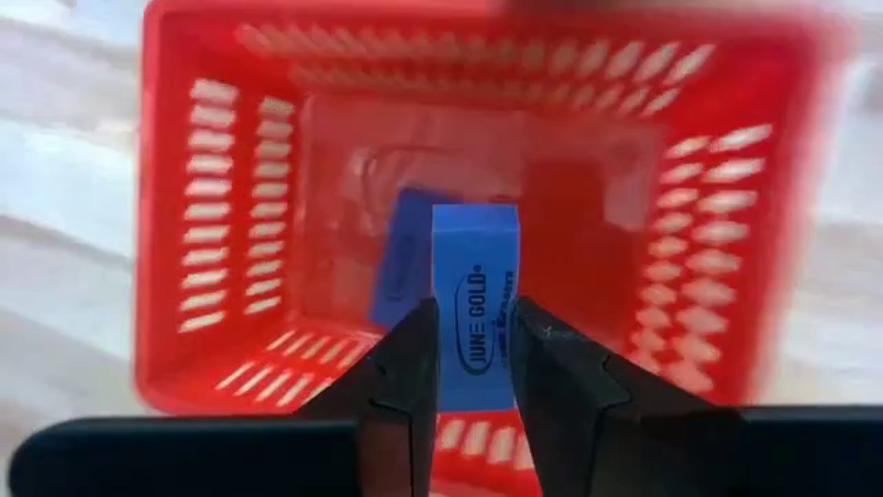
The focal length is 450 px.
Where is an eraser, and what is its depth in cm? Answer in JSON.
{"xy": [473, 228], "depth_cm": 10.3}
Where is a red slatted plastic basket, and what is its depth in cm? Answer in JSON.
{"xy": [271, 73], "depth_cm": 14.6}
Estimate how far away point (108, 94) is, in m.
0.19
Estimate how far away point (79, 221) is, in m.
0.20
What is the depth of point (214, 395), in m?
0.13
